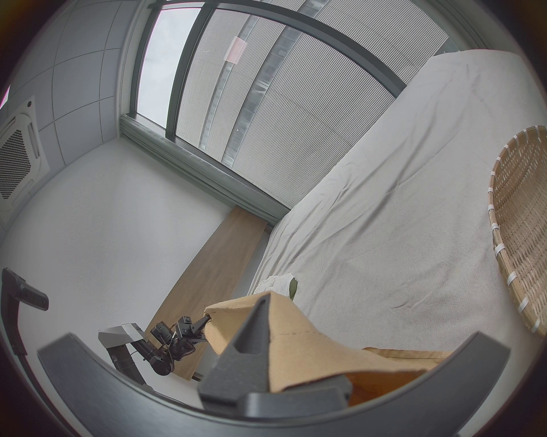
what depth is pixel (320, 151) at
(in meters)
1.070 m
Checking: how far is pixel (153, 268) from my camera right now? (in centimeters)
87.3 cm
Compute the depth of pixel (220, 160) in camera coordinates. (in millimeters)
1432 mm
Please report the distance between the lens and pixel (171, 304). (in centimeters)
78.0 cm
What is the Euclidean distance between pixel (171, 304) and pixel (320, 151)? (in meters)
1.551 m
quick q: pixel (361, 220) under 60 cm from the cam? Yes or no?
Yes
